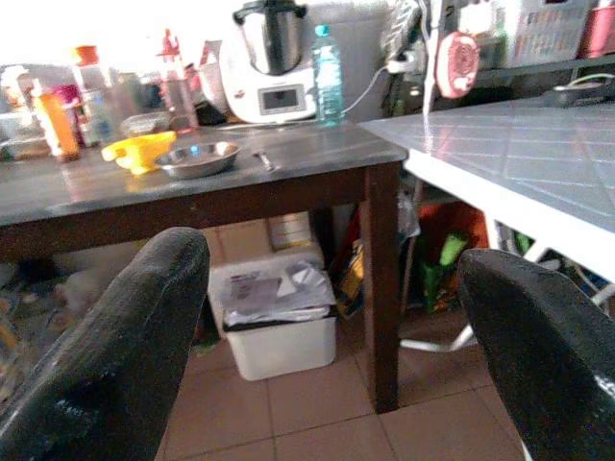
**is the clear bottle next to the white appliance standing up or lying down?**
It's standing upright on the table.

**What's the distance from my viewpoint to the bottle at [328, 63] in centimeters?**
Maybe 89.7 cm.

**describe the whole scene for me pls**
A kitchen-like room seen from low down, with a dark wooden table on the left and a white-edged table with a grey top on the right. The dark table holds bottles, a yellow item, a metal dish and a white appliance with a steel jug, while a white bin and other clutter sit underneath. The floor is brown tile, and two dark gripper fingers show in the foreground.

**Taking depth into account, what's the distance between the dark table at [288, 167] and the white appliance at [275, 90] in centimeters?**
Best guess: 43.0 cm.

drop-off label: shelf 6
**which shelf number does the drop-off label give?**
Shelf 6

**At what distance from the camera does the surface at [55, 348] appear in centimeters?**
6.1 cm from the camera.

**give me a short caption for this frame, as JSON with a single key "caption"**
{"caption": "Low view of a cluttered kitchen with two tables and a tiled floor"}

